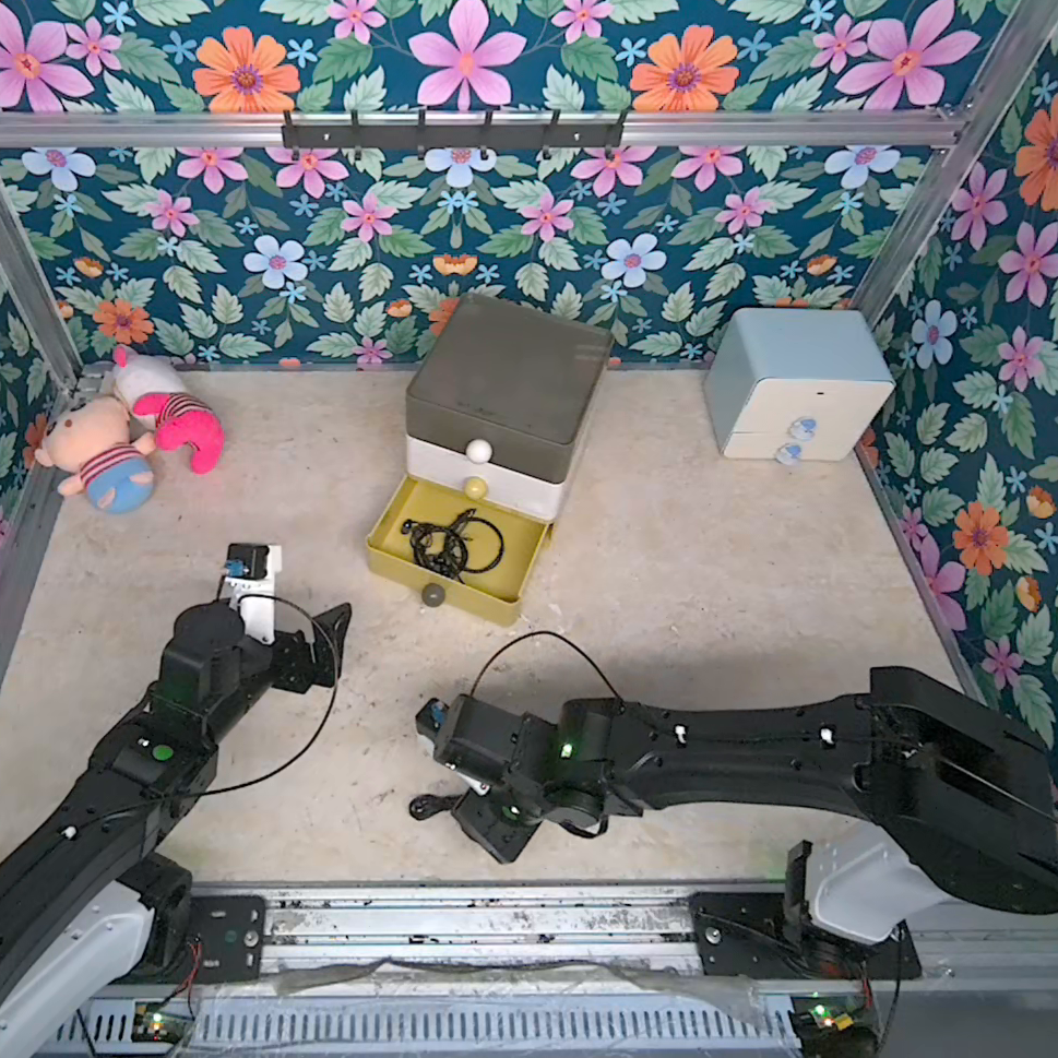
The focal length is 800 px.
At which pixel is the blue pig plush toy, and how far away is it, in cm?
(90, 436), 105.3 cm
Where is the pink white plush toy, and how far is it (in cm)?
(157, 394), 106.7 cm
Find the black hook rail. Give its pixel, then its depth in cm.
(357, 137), 93.6 cm
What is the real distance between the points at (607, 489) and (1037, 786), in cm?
65.2
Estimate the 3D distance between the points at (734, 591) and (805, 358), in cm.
31.1
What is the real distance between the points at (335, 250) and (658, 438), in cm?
53.3
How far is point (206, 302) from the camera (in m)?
1.171
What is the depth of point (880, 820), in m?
0.431
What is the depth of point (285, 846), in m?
0.811
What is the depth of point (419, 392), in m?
0.913
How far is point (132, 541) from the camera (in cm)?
104.0
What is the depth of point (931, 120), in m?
0.948
